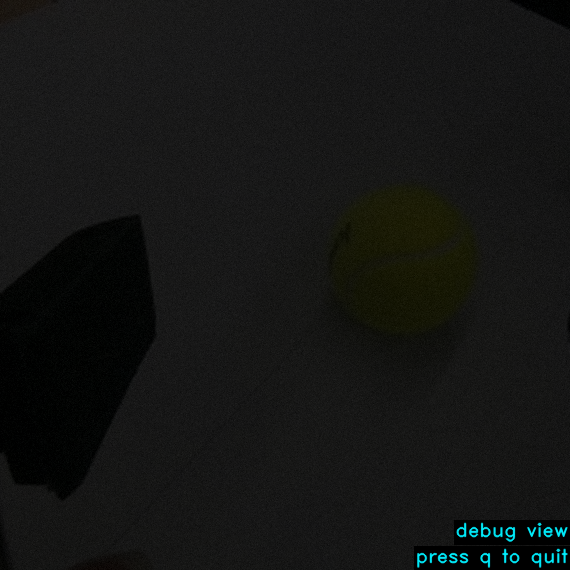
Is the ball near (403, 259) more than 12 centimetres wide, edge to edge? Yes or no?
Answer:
no
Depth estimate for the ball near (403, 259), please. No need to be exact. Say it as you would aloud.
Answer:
twenty-one centimetres
